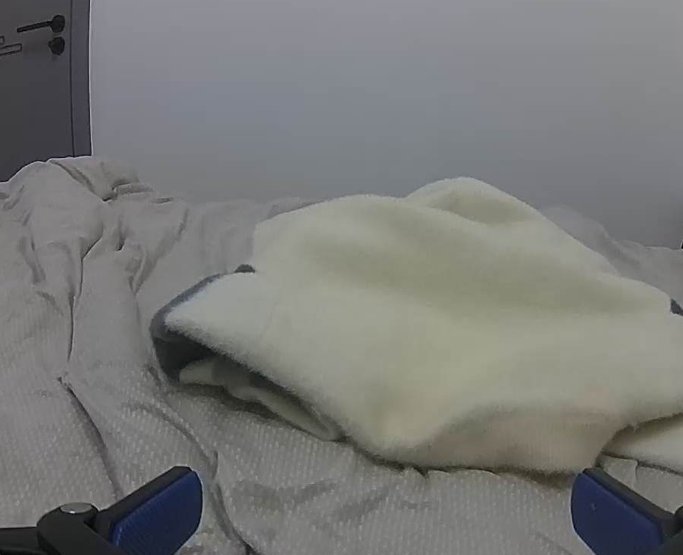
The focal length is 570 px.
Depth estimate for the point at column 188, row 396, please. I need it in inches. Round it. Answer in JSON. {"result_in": 18}
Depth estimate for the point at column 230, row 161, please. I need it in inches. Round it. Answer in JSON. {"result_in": 58}
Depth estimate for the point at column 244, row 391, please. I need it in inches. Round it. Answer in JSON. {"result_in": 18}
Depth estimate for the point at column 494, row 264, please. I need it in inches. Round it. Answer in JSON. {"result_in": 24}
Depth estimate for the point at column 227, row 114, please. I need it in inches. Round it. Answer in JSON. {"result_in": 56}
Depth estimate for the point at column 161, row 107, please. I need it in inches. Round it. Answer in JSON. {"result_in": 57}
